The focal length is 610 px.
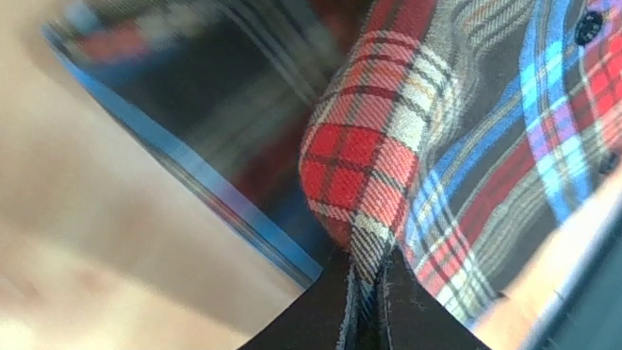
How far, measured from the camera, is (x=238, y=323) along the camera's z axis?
0.27m

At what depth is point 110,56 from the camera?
0.21 metres

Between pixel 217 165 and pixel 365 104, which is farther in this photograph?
pixel 217 165

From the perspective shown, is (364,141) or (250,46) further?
(250,46)

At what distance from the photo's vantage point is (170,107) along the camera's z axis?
0.718ft

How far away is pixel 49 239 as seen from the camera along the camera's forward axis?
0.728 feet

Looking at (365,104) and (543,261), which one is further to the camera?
(543,261)

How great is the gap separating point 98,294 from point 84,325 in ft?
0.04

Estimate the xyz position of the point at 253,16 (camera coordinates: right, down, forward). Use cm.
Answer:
(-2.0, -5.7, 22.3)

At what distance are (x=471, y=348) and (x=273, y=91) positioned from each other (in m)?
0.16

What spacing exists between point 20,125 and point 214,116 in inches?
2.43

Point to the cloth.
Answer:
(498,66)

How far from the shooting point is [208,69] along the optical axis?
221mm

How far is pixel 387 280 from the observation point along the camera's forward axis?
10.8cm

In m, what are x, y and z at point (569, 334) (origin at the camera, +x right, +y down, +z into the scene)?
(0.173, 0.107, 0.393)

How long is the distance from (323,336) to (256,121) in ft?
0.49

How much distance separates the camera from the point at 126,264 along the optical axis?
0.780ft

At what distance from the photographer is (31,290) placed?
0.738ft
